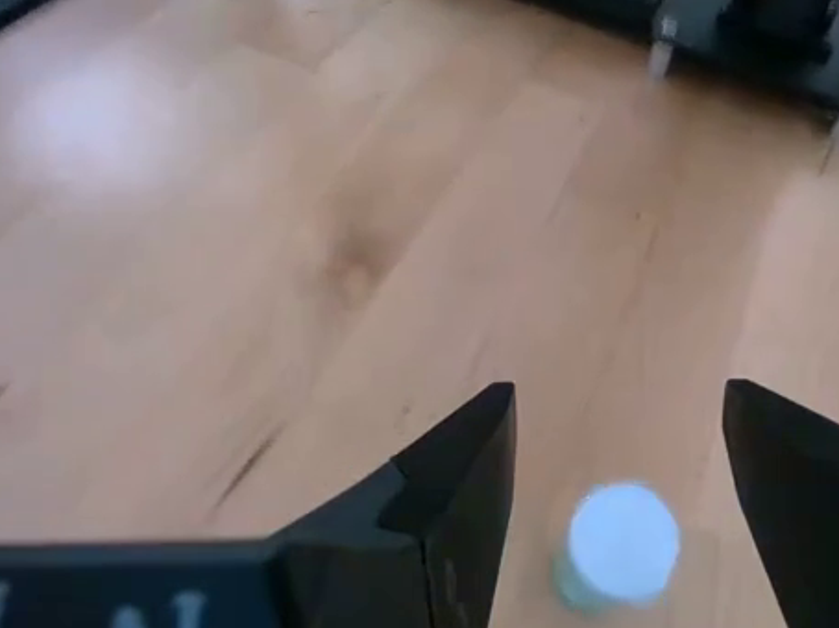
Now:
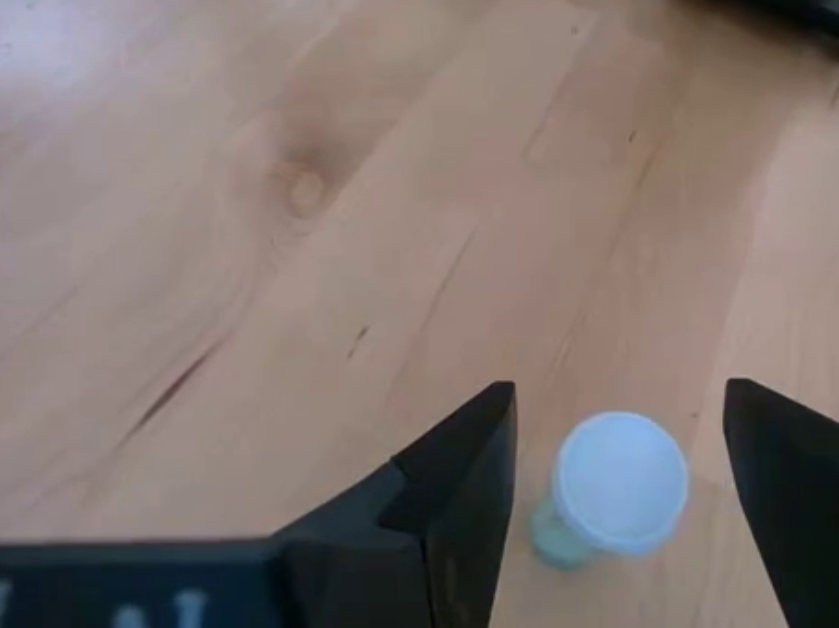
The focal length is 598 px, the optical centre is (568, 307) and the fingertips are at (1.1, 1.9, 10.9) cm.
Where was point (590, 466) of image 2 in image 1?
[596, 531]
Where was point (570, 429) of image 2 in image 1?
[581, 500]
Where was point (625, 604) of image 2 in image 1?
out of view
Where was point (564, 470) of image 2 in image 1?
[575, 534]
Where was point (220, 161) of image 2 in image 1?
[282, 261]
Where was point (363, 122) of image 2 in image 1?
[400, 217]
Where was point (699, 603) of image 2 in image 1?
out of view
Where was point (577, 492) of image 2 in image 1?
[586, 552]
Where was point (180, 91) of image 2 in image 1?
[247, 199]
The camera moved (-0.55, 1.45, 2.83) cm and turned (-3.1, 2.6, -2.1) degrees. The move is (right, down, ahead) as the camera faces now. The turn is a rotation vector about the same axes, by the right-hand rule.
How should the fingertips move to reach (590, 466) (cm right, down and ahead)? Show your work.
Same point in image 1: (596, 531)
Lens distortion: small
With the camera's turn undone = (596, 531) rotated by (3.1, -2.6, 2.1) degrees = (561, 495)
Shift in x = 561 − 590 = -29 px
Pixels from centre = 561 − 568 = -7 px
Depth = (focal length × move right − pixels from centre × move ahead) / shift = (598 × (-0.55) − (-7) × 2.83) / (-29) = (-328.9 − (-19.81)) / (-29) = -309.09 / (-29) = 10.7 cm
Right of the camera = (x − centre x) × depth / focal length = (590 − 568) × 10.7 / 598 = 0.4 cm
Down from the camera = (y − centre y) × depth / focal length = (466 − 307) × 10.7 / 598 = 2.8 cm
Offset = (right, down, depth) − fingertips = (0.4, 2.8, 10.7) − (1.1, 1.9, 10.9) = (-0.7, 0.9, -0.2) cm
If I closed now, would that point be between the fingertips? yes
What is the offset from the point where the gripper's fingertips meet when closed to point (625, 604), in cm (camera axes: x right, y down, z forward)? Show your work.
Same point in image 1: out of view, so can't triangulate
Depth ≈ 16.1 cm
Right of the camera = (x − centre x) × depth / focal length = (625 − 568) × 16.1 / 598 = 1.5 cm
Down from the camera = (y − centre y) × depth / focal length = (604 − 307) × 16.1 / 598 = 8.0 cm
Offset = (right, down, depth) − fingertips = (1.5, 8.0, 16.1) − (1.1, 1.9, 10.9) = (0.4, 6.1, 5.2) cm
If I closed now, would that point be between the fingertips? no
